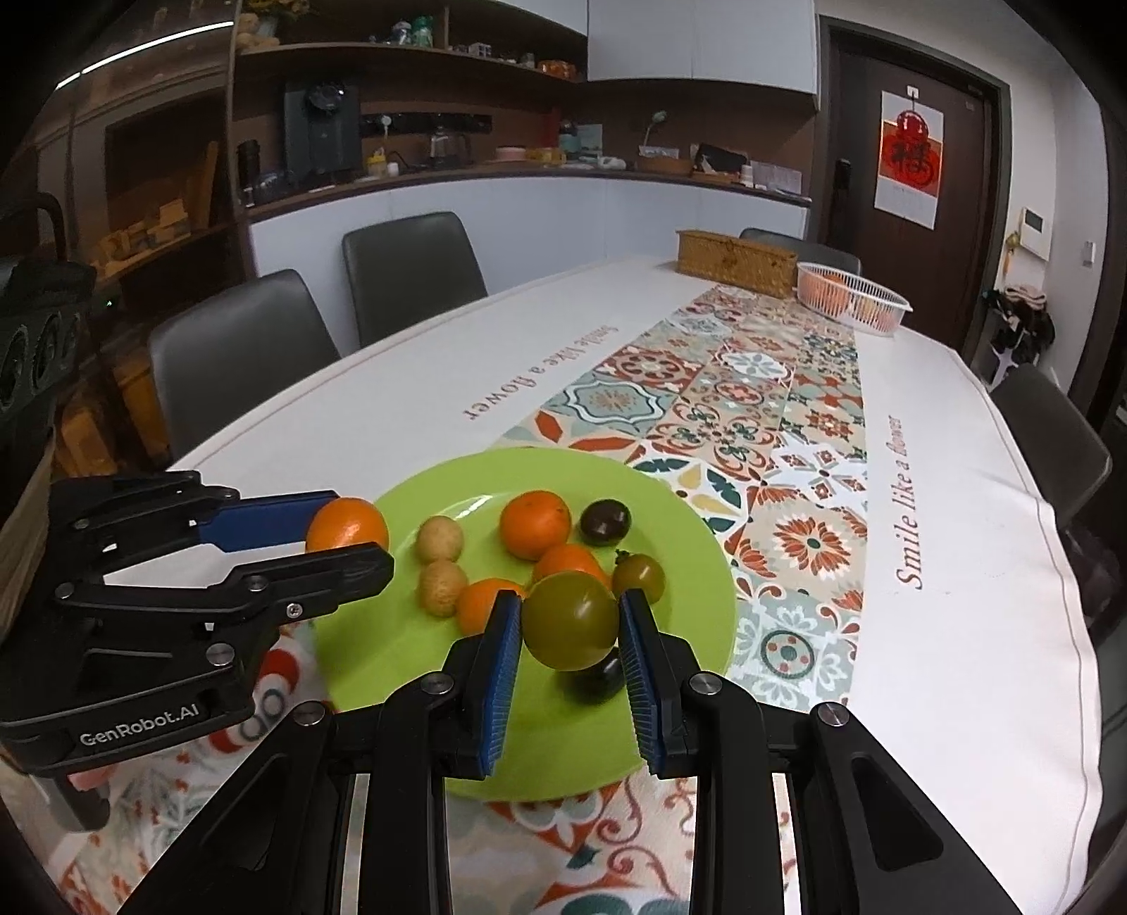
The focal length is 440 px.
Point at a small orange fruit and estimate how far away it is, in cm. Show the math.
Position in the image: (537, 519)
Endpoints: (503, 543), (565, 503)
Apparent size = sqrt((565 - 503)**2 + (543 - 503)**2) = 74 px
Real size ~ 4.0 cm
Depth = focal length * real size / apparent size = 440 * 4.0 / 74 = 23.8 cm
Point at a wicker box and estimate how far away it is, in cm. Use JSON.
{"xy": [710, 255], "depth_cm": 80.6}
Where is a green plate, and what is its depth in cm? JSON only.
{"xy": [565, 748], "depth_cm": 15.4}
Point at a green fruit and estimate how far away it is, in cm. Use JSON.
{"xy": [569, 614], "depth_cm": 11.1}
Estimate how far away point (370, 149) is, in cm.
106.2
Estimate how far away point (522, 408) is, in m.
0.389
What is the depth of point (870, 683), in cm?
17.9
